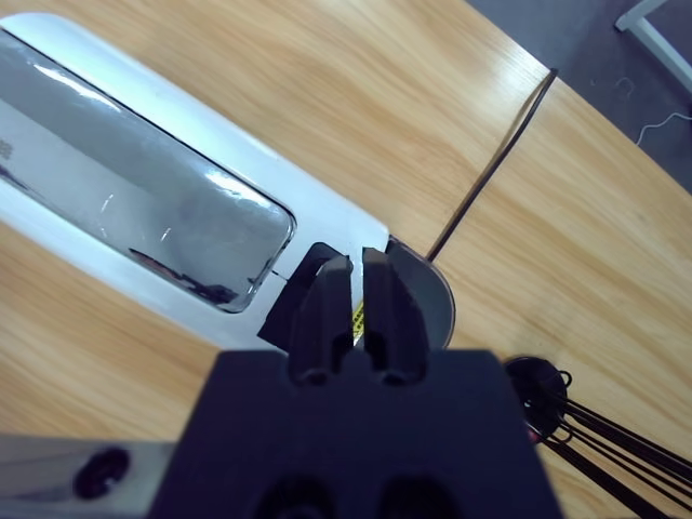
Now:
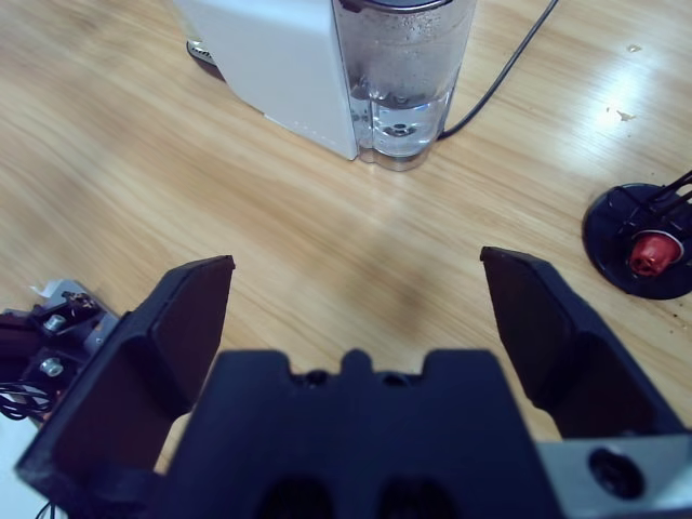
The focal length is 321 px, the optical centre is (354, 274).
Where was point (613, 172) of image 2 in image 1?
[510, 340]
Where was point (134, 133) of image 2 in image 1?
[27, 279]
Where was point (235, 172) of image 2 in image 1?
[169, 337]
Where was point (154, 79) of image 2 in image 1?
hidden
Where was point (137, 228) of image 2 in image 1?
[65, 401]
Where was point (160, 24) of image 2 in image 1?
hidden
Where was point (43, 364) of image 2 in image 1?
out of view
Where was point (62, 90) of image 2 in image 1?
out of view
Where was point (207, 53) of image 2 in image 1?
hidden
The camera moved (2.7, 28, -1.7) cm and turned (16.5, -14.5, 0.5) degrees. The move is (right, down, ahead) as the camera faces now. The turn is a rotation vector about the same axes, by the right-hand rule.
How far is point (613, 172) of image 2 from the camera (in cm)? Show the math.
Match in image 1: (510, 340)
Lens distortion: small
Without the rotation = (510, 340) rotated by (-16.5, 14.5, -0.5) degrees = (659, 469)
Shift in y = 469 - 172 = 297 px
Pixels from centre = 469 - 274 = 195 px
Depth = (focal length * move down - pixels from centre * move ahead) / shift = (321 * 28 - 195 * (-1.7)) / 297 = (8988 - (-331.5)) / 297 = 9319.5 / 297 = 31.4 cm
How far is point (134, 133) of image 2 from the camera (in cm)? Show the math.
Match in image 1: (27, 279)
Lens distortion: too large to triangulate
Depth by eye: about 38.9 cm
